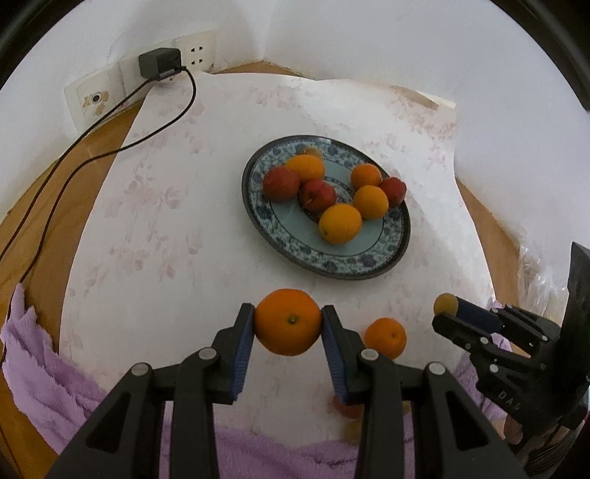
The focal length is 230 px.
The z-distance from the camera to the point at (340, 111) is 34cm.
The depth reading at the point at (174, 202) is 19cm.
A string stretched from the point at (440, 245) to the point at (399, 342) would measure 16cm.
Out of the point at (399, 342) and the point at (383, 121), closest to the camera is the point at (399, 342).
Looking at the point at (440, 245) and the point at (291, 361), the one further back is the point at (440, 245).
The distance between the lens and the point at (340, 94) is 36cm.
